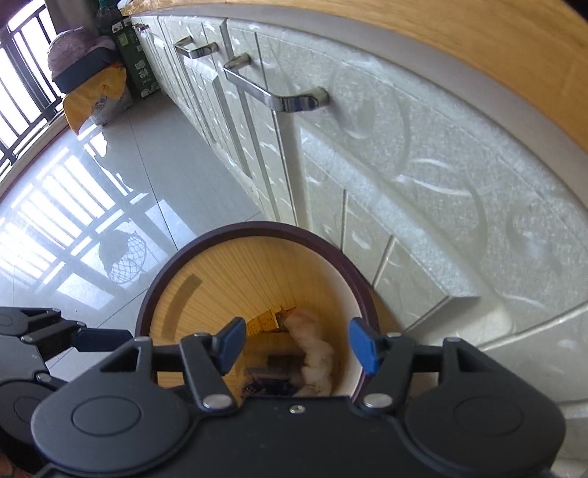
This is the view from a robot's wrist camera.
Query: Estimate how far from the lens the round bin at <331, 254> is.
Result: 26.5 centimetres
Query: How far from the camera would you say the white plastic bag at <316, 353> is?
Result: 39.5 centimetres
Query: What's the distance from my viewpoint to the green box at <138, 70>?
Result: 88.8 centimetres
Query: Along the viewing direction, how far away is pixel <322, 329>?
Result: 41.1 centimetres
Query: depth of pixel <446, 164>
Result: 9.3 centimetres
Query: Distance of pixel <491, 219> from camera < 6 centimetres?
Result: No
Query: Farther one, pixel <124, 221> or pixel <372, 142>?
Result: Pixel <124, 221>
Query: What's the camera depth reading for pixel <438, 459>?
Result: 3.5 centimetres
